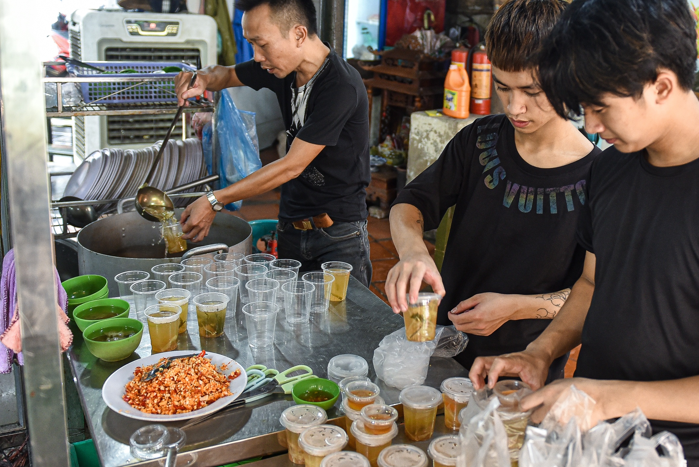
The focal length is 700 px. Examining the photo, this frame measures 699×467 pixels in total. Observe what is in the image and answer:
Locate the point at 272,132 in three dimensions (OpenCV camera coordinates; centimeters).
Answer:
(-99, -129, 909)

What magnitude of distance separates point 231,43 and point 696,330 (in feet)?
24.9

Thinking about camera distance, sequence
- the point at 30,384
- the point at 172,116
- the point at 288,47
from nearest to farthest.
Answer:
the point at 30,384
the point at 288,47
the point at 172,116

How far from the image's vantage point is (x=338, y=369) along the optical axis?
1.96 meters

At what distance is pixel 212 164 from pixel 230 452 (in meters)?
2.98

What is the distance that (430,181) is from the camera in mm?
2332

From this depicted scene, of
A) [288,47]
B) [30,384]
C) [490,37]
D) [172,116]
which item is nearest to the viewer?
[30,384]

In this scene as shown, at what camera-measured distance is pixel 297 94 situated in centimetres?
320

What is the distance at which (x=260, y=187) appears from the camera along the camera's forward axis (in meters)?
3.05

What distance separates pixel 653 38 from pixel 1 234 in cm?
286

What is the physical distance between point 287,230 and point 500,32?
5.21 feet

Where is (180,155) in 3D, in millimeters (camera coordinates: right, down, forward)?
(-1027, -470, 4271)

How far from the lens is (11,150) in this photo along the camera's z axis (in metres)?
1.17

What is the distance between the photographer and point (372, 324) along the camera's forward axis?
2373mm

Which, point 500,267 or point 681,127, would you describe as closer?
point 681,127

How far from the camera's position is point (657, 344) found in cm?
147

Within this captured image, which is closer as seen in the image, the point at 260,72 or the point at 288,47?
the point at 288,47

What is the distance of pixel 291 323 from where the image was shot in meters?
2.32

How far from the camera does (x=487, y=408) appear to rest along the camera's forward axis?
131 centimetres

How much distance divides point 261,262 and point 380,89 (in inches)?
224

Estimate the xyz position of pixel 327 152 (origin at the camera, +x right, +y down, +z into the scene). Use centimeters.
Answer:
(-10, -35, 310)

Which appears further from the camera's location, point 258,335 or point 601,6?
point 258,335

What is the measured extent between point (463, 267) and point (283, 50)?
131cm
